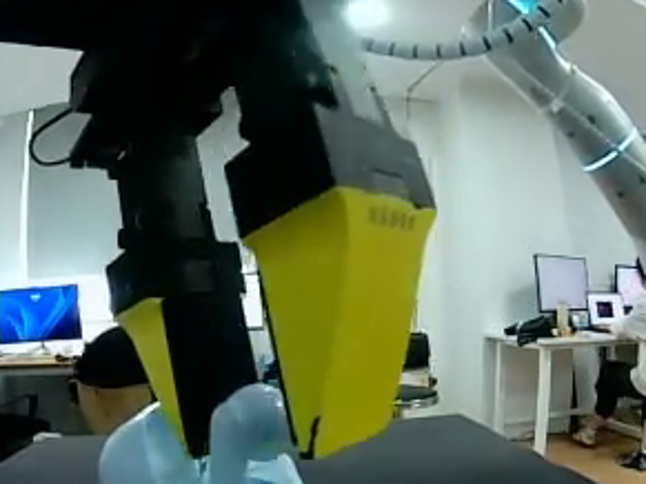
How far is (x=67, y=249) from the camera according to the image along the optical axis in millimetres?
2773

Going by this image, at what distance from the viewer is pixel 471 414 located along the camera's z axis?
2.699 m

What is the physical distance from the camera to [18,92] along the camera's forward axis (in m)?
2.556

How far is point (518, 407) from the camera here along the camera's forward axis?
103.48 inches

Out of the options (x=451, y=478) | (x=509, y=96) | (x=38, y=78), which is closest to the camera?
(x=451, y=478)

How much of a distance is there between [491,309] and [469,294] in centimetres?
17.2

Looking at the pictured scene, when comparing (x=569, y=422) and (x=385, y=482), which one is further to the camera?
(x=569, y=422)

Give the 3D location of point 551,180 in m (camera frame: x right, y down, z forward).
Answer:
(1.612, -0.497, 3.021)

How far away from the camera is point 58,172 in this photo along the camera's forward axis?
2858mm

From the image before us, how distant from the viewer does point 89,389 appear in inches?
58.94

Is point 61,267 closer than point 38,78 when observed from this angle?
No

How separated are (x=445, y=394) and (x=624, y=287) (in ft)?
4.960

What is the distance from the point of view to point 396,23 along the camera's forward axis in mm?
2506

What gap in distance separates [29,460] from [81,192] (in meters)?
2.748

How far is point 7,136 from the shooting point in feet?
9.402

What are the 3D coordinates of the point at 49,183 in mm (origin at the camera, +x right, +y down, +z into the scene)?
(-1843, -491, 2838)

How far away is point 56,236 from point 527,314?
10.269 ft

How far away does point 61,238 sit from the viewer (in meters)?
2.781

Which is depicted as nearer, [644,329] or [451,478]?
[451,478]

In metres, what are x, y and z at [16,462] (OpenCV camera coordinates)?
(-0.398, 0.275, 0.463)

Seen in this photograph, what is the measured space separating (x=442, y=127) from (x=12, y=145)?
10.176ft

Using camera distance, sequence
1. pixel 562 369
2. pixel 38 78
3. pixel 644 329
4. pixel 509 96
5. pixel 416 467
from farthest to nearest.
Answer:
pixel 509 96, pixel 562 369, pixel 38 78, pixel 644 329, pixel 416 467

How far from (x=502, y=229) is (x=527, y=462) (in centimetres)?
264.3
